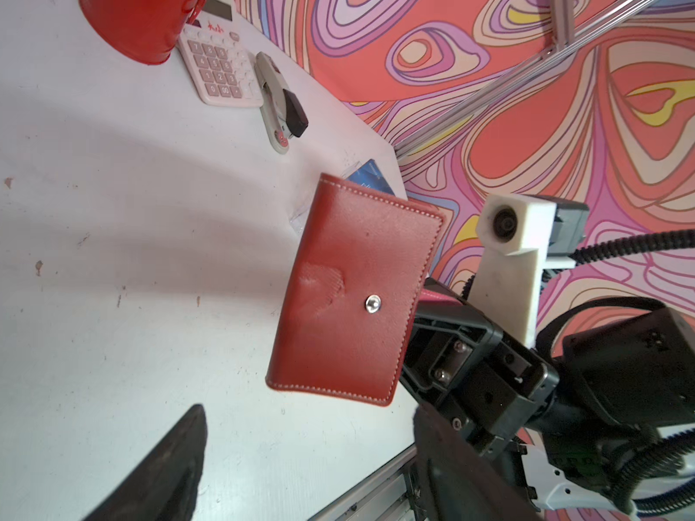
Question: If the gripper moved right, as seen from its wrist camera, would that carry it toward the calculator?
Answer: No.

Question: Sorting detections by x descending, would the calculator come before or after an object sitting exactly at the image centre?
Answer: After.

